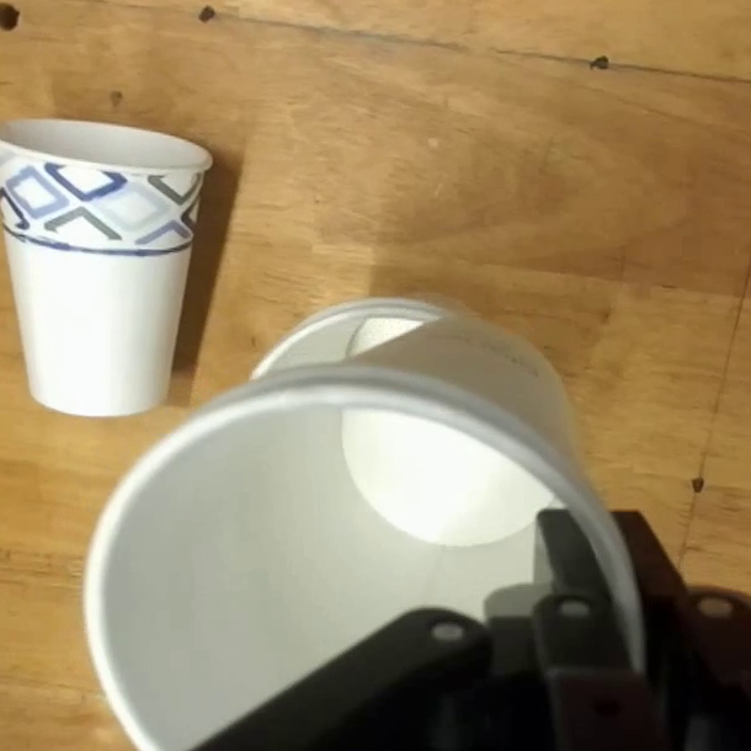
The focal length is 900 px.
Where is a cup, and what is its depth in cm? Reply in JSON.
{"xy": [95, 180], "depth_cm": 28.8}
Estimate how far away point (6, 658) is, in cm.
44.2
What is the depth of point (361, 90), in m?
0.337
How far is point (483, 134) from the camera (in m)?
0.339
